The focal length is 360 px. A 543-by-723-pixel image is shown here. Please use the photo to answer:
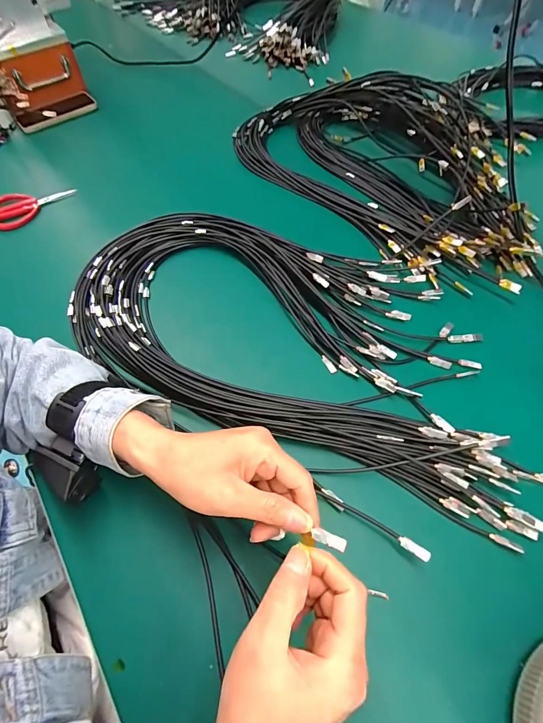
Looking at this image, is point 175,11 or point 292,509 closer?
point 292,509

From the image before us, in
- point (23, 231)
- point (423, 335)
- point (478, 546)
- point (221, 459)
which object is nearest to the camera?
point (221, 459)

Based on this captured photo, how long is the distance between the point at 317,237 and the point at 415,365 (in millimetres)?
343

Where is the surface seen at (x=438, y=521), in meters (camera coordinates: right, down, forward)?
(0.148, 0.143, 0.339)

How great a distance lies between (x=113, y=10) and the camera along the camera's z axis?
1.120m

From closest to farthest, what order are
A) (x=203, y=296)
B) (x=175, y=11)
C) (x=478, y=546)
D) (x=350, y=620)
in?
(x=350, y=620) → (x=478, y=546) → (x=203, y=296) → (x=175, y=11)

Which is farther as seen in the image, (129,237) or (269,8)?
(269,8)

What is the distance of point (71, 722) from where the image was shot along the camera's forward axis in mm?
226

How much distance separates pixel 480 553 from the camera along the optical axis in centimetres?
32.6

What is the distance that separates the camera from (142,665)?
28.0cm

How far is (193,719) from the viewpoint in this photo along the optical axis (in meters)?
0.262

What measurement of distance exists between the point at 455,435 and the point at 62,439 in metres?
0.364

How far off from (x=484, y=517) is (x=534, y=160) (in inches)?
24.68

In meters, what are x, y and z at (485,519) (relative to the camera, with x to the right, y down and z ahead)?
(0.187, 0.139, 0.336)

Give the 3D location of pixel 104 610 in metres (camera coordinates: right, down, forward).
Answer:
(-0.144, 0.212, 0.298)

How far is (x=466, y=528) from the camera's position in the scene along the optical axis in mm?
334

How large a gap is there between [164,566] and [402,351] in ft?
1.100

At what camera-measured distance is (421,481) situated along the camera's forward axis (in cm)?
34.7

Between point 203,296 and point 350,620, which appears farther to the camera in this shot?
point 203,296

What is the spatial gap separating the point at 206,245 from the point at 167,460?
368mm

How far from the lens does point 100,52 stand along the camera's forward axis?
865 millimetres

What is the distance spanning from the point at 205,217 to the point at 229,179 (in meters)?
0.200

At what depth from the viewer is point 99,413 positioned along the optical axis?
0.270 m
